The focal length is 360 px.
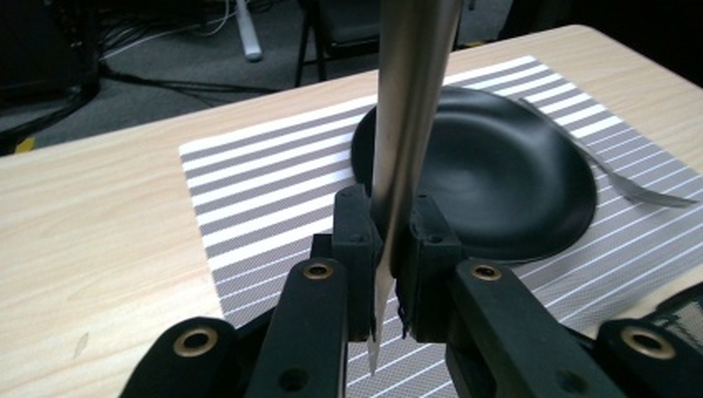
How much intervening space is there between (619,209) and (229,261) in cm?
33.6

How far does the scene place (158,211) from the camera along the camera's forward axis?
0.305 meters

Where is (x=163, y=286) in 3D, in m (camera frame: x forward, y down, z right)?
(0.263, 0.064, -0.139)

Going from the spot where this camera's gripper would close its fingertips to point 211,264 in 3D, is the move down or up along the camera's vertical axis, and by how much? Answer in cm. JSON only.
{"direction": "down", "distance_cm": 4.3}

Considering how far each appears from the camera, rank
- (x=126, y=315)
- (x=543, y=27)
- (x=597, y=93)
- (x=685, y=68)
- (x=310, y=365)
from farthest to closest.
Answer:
(x=543, y=27) > (x=685, y=68) > (x=597, y=93) > (x=126, y=315) > (x=310, y=365)

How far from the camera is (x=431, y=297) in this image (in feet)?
0.269

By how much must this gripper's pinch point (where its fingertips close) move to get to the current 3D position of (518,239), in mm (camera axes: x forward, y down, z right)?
(166, 24, 120)

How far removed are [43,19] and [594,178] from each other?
1.624 metres

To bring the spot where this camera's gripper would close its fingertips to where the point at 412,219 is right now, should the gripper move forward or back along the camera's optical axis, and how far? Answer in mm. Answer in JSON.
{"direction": "back", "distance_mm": 25}

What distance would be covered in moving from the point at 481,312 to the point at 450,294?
1.7cm

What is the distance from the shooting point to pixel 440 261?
0.260 ft

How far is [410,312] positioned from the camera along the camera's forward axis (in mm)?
86

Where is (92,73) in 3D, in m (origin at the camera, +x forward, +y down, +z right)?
(1.394, -0.491, -1.014)

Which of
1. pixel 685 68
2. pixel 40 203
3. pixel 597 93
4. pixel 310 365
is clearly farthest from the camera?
pixel 685 68

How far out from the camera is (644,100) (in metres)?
0.421

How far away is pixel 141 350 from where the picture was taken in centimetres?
23.5

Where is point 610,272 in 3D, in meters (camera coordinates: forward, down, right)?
(0.278, 0.057, 0.202)

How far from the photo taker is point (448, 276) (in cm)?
8.0

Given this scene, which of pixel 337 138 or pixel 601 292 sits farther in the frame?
pixel 337 138

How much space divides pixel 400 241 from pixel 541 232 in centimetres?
23.8

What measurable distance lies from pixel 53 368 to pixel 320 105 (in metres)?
0.315

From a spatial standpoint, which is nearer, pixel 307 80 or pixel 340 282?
pixel 340 282

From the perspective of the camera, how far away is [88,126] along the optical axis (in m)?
1.316

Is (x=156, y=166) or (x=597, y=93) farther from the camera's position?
(x=597, y=93)

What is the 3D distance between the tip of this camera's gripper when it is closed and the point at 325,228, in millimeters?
188

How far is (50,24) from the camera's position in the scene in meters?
1.208

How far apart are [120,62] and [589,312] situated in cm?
190.1
